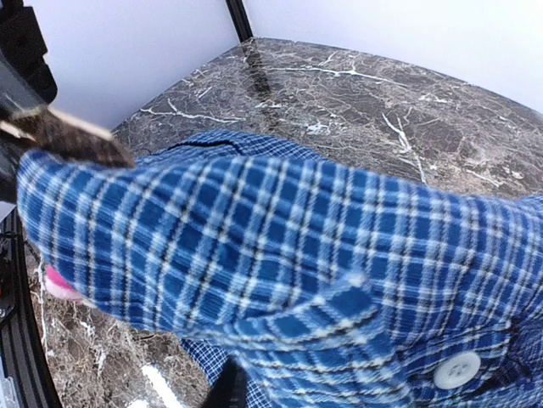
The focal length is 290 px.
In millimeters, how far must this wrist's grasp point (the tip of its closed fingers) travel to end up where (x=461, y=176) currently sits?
289

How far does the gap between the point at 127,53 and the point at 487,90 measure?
682 millimetres

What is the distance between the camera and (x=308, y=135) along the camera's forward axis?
36.7 centimetres

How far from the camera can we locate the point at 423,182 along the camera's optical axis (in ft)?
0.908

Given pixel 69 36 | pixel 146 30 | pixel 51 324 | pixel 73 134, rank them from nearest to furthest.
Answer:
pixel 73 134
pixel 51 324
pixel 69 36
pixel 146 30

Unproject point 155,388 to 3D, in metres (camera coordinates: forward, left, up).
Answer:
(0.214, 0.098, -0.165)

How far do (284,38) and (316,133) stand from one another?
39.0cm

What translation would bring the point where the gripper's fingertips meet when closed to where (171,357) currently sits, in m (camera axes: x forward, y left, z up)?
(0.138, 0.084, -0.087)

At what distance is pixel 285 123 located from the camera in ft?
1.298

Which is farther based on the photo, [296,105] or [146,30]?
[146,30]

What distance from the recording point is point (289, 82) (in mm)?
466

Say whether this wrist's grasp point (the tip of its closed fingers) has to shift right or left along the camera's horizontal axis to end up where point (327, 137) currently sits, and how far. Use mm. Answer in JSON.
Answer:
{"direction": "right", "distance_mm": 80}

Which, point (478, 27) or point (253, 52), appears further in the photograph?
point (253, 52)

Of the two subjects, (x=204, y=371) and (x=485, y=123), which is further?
(x=485, y=123)

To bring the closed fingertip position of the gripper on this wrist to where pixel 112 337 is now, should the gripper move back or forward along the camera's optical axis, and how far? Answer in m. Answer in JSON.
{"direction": "forward", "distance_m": 0.163}

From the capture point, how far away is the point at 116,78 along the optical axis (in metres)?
0.523

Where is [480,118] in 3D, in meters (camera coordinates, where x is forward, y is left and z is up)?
(0.309, -0.297, 0.117)

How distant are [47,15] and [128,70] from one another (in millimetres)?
219

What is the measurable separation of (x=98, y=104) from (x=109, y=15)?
7.49 inches

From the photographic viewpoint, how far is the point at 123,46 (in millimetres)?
502

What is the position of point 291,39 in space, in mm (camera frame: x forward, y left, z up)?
(601, -65, 384)

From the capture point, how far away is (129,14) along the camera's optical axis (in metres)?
0.477

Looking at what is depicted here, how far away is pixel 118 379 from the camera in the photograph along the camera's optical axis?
0.738 ft

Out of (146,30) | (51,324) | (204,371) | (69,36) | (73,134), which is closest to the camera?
(73,134)

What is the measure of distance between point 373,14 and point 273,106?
25.9cm

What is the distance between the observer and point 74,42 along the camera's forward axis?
0.425 m

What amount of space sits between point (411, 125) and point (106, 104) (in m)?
0.573
